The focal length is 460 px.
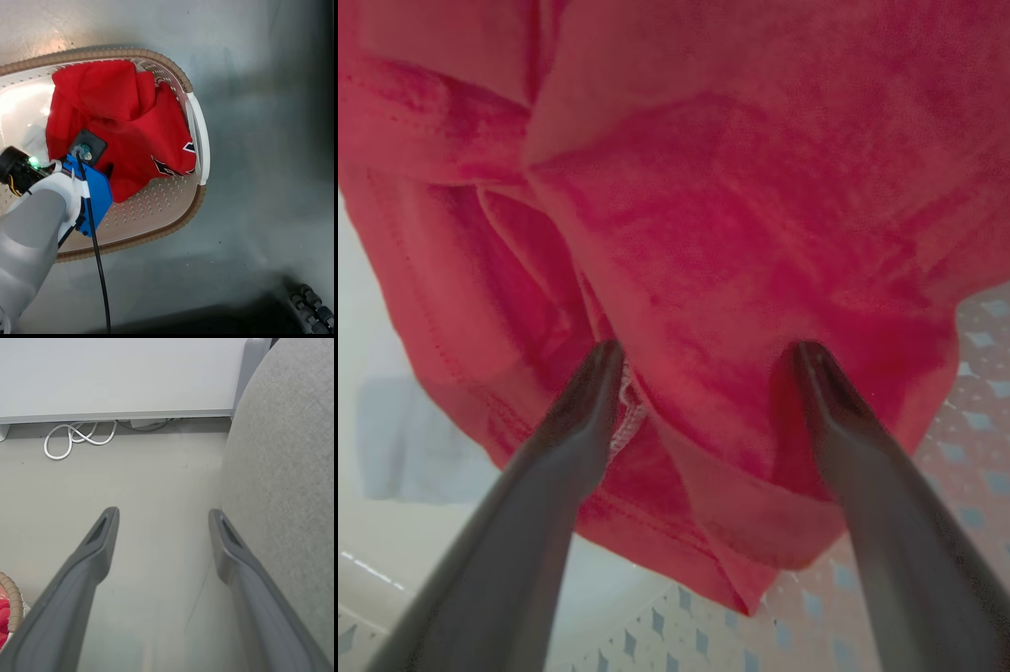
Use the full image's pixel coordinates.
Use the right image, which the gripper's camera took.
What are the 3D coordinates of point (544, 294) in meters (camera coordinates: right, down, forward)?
(-0.036, -0.012, 0.132)

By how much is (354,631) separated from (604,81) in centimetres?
18.5

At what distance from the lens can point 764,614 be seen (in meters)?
0.136

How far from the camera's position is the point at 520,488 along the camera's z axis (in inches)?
2.84

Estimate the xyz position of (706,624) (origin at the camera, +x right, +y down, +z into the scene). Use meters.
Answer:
(0.011, 0.095, 0.151)

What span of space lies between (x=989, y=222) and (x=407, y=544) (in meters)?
0.215

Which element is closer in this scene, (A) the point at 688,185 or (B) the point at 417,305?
(A) the point at 688,185

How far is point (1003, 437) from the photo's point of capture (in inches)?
4.26

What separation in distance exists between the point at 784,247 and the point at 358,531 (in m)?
0.176

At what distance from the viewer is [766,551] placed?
0.124 meters

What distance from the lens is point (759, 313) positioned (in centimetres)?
10.6

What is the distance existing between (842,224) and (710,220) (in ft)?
0.106

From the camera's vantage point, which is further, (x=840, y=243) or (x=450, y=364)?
(x=450, y=364)

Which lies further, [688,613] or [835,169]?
[688,613]

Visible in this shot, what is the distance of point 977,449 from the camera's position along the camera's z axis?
0.369ft

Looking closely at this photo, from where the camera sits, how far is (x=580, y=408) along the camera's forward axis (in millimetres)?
87

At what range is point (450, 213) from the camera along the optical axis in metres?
0.125
